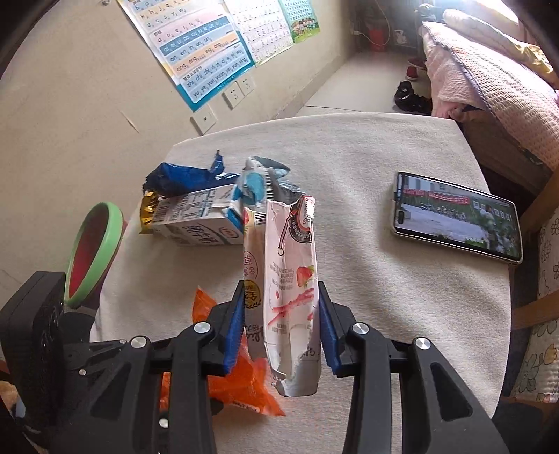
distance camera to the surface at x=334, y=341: 0.075 meters
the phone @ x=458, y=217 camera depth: 0.152 meters
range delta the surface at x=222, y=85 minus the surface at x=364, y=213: 0.468 meters
